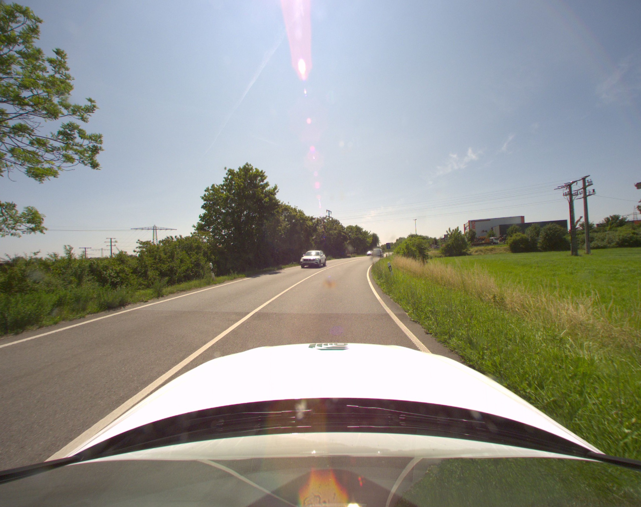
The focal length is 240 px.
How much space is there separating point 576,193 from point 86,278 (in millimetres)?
67517

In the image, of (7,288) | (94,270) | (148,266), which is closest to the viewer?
(7,288)

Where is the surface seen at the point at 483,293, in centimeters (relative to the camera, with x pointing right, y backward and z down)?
(427, -645, 110)

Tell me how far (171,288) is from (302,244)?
24.7m

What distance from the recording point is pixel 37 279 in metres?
6.84

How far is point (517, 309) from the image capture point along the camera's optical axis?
5.21 m

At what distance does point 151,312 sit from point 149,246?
651 centimetres

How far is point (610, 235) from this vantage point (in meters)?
69.1

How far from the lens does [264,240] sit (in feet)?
77.4

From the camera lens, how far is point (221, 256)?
55.8ft

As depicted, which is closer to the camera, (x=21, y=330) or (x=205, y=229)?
(x=21, y=330)

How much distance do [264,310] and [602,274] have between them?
25.1 metres

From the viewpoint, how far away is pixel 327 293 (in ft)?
29.5

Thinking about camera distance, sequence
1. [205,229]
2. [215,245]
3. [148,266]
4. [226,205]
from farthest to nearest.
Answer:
[226,205], [205,229], [215,245], [148,266]

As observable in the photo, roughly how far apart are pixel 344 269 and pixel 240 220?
32.5 feet

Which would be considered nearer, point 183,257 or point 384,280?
point 384,280

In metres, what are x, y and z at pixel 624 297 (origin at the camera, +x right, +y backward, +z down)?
(13.13, -10.52, 1.95)

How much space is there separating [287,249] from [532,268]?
2720cm

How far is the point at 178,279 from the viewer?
1206 centimetres

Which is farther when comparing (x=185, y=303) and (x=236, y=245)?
(x=236, y=245)

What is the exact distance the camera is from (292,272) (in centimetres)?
1781

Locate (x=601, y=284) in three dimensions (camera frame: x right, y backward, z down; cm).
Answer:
(1707, -1480, 197)

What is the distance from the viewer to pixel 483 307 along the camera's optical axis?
4.47 m
